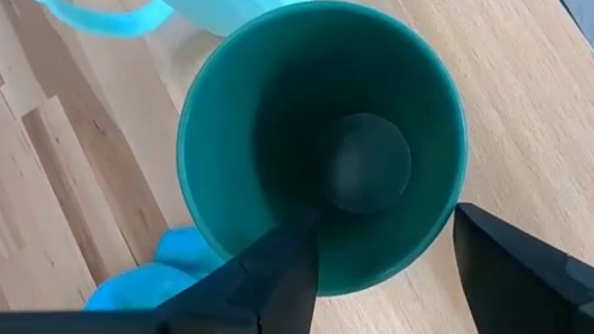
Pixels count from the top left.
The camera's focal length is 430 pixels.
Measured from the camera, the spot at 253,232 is 13.3 cm away.
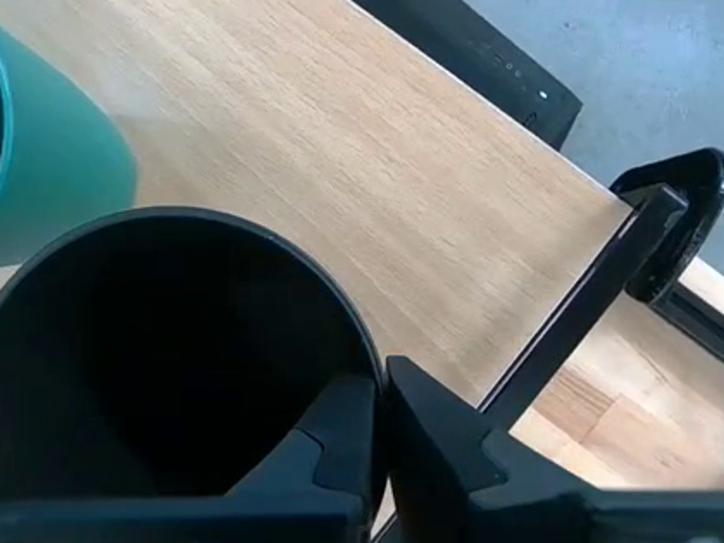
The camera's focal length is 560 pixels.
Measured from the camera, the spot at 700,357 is 37.8 cm away.
